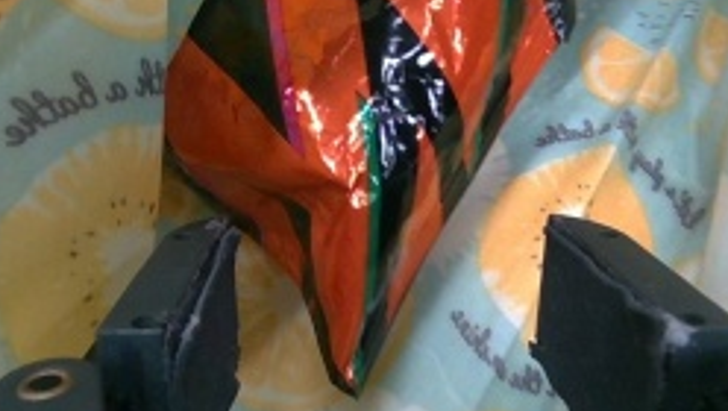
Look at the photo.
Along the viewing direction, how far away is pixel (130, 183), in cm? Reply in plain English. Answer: From the lens, pixel (130, 183) is about 9.6 centimeters away.
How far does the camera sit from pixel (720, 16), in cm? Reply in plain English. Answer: The camera is separated from pixel (720, 16) by 17.3 centimeters.
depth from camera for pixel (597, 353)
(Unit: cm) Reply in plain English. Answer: The camera is separated from pixel (597, 353) by 8.4 centimeters.
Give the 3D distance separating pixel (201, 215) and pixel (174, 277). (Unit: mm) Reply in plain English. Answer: The straight-line distance between pixel (201, 215) and pixel (174, 277) is 49 millimeters.
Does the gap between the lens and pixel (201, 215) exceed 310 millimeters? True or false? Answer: false
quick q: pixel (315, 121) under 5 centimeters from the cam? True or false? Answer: false
